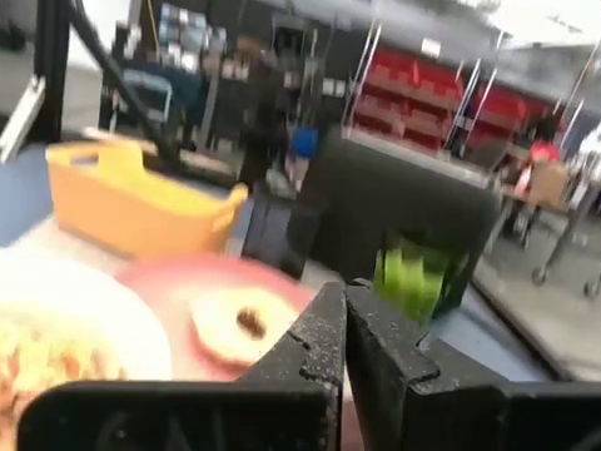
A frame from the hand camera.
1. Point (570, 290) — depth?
About 3.450 m.
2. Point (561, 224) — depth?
About 3.727 m.
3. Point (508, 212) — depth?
About 3.754 m.
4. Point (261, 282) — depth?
About 0.420 m.
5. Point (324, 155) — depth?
About 0.501 m.
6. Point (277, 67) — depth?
About 0.528 m.
